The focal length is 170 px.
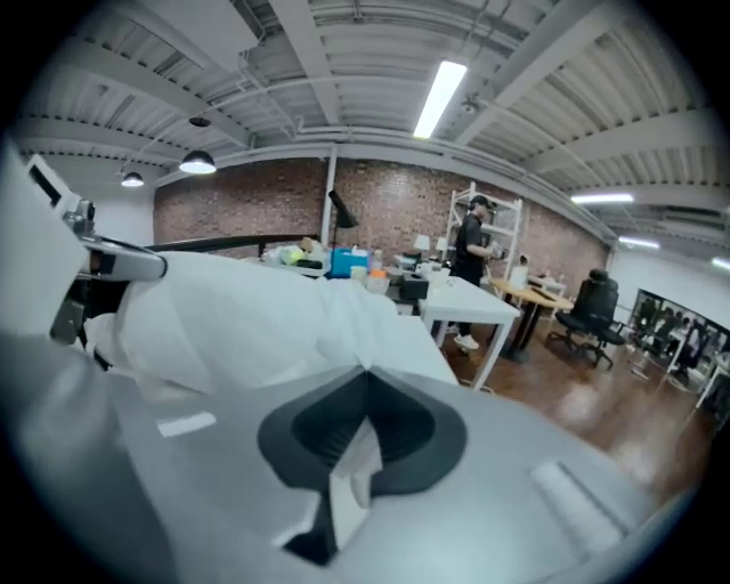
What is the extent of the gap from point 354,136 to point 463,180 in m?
2.015

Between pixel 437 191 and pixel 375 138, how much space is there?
1340mm

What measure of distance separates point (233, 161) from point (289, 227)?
2.028 meters

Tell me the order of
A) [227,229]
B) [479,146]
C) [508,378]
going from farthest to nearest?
[227,229] > [479,146] > [508,378]

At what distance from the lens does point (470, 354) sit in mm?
1570

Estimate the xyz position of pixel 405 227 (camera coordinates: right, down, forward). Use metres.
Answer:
(0.664, -0.979, 2.839)

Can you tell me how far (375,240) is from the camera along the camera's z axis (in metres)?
2.913

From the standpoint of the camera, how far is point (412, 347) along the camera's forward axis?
44.3cm

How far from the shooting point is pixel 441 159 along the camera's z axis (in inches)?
97.08

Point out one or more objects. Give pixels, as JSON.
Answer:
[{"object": "case", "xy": [348, 462]}]

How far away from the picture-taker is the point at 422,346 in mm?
451

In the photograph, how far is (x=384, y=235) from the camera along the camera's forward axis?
2887mm

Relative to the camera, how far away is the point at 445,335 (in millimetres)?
1885

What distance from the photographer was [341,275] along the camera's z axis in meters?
1.143

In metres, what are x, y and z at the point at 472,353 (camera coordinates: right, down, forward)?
(1.123, 0.729, 1.584)

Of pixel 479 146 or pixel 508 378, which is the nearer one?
pixel 508 378

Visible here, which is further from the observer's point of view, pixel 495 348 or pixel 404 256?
pixel 404 256

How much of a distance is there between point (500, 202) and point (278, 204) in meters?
3.724
